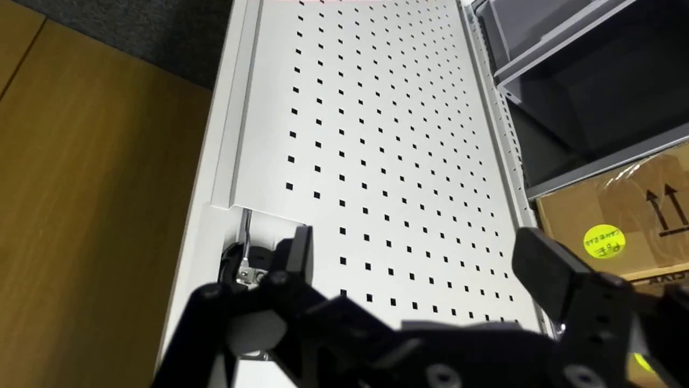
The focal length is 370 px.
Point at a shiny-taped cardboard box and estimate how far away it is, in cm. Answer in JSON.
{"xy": [633, 210], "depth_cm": 64.4}
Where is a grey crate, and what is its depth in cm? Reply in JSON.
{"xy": [560, 44], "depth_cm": 83.4}
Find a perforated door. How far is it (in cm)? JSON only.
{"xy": [377, 161], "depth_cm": 53.9}
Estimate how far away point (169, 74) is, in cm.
141.1
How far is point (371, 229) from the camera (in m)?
0.475
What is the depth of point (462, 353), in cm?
8.3
